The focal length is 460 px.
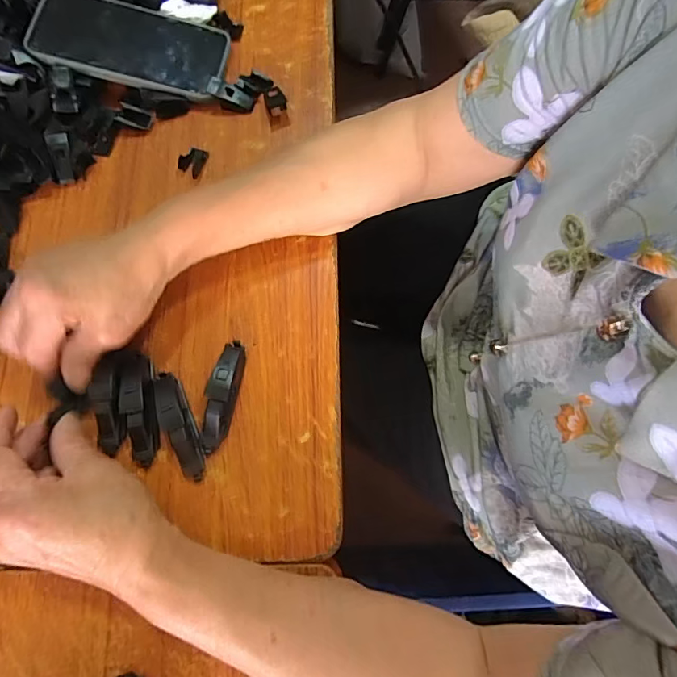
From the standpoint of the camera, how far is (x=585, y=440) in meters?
0.24

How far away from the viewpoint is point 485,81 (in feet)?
0.88

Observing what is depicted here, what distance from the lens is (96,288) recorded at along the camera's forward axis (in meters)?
0.29

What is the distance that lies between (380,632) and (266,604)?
67mm

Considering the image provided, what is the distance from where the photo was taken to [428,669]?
258mm

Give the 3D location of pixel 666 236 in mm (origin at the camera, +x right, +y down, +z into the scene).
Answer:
(132, -42, 183)

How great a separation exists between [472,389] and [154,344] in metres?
0.27

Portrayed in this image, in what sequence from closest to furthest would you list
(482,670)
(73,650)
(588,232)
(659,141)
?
(659,141) < (588,232) < (482,670) < (73,650)

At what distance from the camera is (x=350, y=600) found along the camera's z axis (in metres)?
0.29

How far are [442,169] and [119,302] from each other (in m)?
0.25

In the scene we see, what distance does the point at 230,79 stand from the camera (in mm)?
410

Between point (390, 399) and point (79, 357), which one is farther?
point (390, 399)

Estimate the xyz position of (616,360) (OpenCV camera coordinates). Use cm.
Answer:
(13.1, 0.9, 21.8)

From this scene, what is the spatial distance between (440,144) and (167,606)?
1.135ft

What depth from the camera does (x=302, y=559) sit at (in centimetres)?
32.3

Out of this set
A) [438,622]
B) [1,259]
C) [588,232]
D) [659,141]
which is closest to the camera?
[659,141]

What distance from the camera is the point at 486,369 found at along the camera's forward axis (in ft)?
1.22

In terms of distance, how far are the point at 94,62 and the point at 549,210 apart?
0.40 metres

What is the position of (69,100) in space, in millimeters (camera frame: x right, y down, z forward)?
(-234, -208, 382)

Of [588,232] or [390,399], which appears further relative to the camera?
[390,399]

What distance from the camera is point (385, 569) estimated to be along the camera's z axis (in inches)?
29.48

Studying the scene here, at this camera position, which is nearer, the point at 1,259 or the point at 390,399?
the point at 1,259
